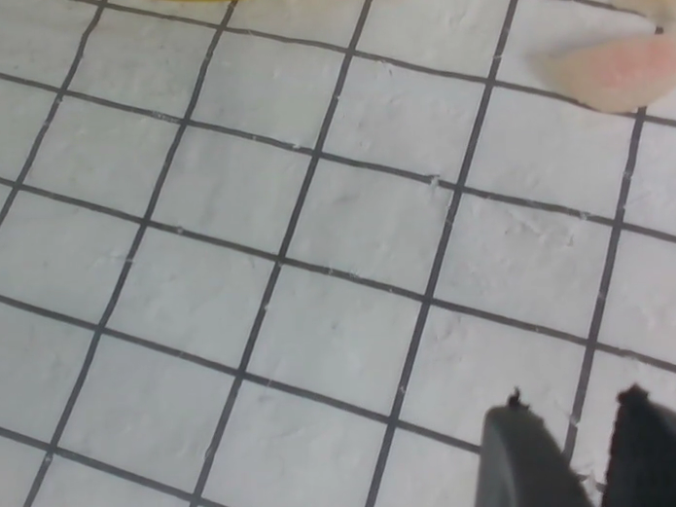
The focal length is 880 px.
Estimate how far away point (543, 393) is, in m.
0.261
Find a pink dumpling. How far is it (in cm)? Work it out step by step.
Pixel: (618, 69)
Opposite edges: (607, 41), (623, 113)
Span in the image = sqrt((623 - 607)^2 + (113 - 41)^2) = 74 px
Actual span ≈ 2.6 cm
Depth = focal length * actual span / span in the image = 880 * 2.6 / 74 = 30.9 cm
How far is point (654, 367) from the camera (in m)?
0.259
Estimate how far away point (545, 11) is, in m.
0.310
